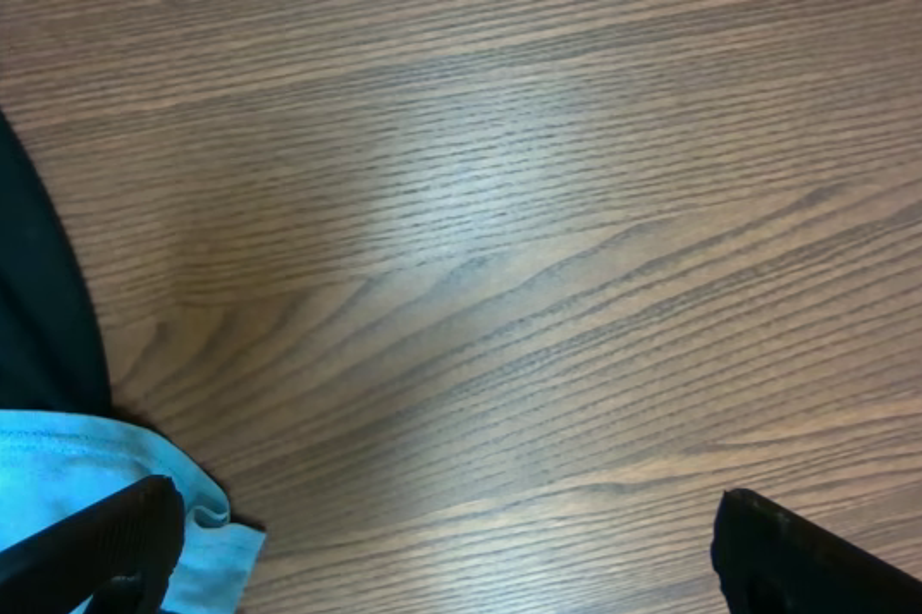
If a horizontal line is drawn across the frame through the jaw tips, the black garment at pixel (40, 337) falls above it.
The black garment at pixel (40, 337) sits 22 centimeters from the gripper's fingertips.
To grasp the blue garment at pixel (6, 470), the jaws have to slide left.
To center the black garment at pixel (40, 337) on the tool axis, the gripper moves 17 centimeters left and 4 centimeters down.
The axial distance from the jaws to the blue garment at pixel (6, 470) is 10 centimeters.
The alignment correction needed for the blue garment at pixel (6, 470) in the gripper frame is 18 centimeters left and 8 centimeters down.
